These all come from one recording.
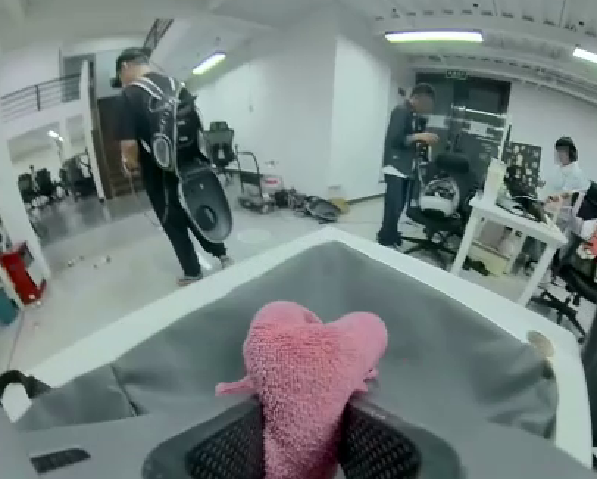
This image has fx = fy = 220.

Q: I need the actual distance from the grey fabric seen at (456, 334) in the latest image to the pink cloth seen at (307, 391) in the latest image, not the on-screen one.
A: 15.3 cm
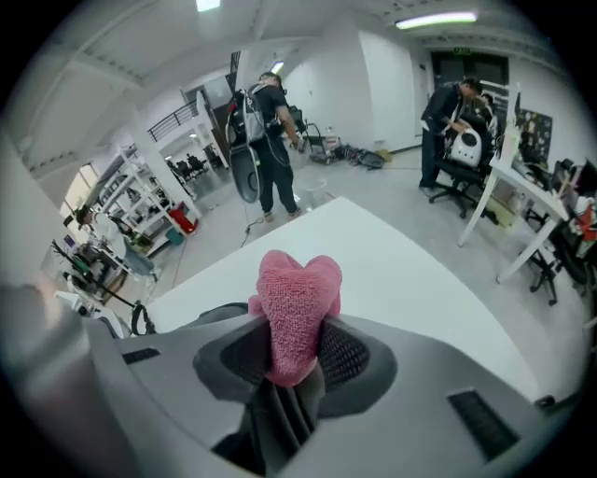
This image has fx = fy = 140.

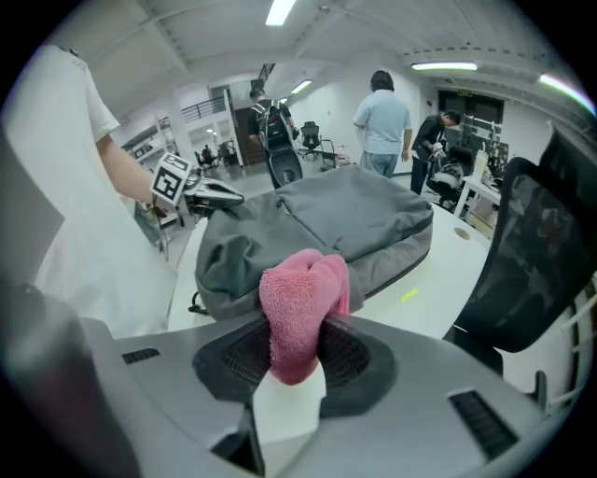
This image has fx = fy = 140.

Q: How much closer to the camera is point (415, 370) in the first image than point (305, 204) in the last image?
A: 16.2 cm
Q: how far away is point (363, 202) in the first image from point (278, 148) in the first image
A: 169.5 cm
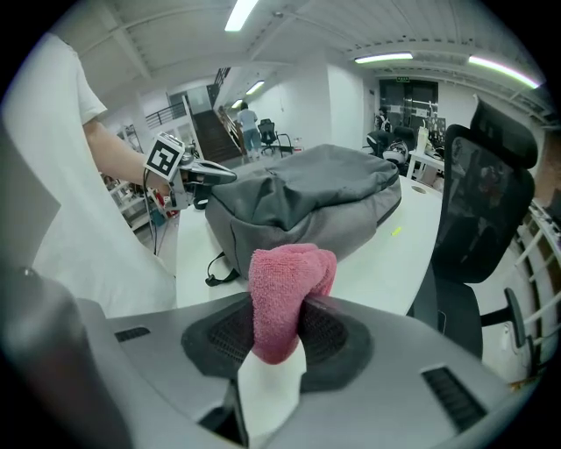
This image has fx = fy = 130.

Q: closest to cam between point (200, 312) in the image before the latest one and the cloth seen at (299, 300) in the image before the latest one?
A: the cloth seen at (299, 300) in the image before the latest one
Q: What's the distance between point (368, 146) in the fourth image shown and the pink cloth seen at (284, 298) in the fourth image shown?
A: 514.4 cm
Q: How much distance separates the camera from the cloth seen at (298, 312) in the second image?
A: 7.4 cm
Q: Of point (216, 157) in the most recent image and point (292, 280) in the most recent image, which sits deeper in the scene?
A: point (216, 157) in the most recent image
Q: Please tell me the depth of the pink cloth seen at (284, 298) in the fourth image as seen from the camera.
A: 7.4 cm
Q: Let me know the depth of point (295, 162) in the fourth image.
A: 35.2 cm
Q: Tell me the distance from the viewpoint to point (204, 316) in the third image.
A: 20.3 cm
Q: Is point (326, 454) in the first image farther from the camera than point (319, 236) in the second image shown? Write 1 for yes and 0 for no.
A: 0
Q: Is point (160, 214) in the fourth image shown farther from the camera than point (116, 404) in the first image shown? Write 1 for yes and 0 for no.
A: 1
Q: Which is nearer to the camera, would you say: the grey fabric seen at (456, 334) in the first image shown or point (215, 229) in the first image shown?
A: the grey fabric seen at (456, 334) in the first image shown
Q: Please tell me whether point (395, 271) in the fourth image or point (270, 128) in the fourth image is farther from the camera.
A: point (270, 128) in the fourth image
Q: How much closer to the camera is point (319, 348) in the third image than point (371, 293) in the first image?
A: 10.5 cm
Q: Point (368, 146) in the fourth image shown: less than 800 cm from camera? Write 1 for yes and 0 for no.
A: 1
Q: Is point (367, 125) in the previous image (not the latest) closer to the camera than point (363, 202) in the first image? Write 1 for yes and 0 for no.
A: 1
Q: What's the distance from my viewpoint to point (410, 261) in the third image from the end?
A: 20.4 cm
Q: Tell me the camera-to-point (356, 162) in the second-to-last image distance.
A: 300.6 cm
